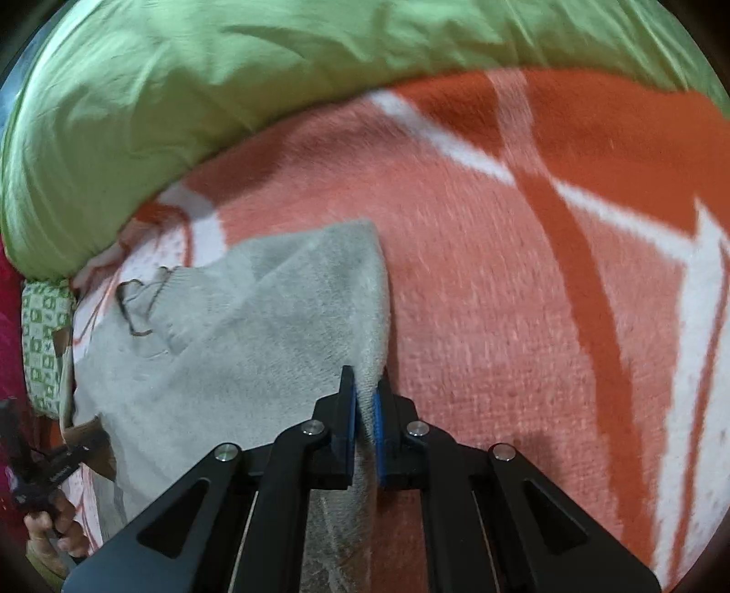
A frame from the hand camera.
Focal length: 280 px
### Can you see the sweater?
Yes.

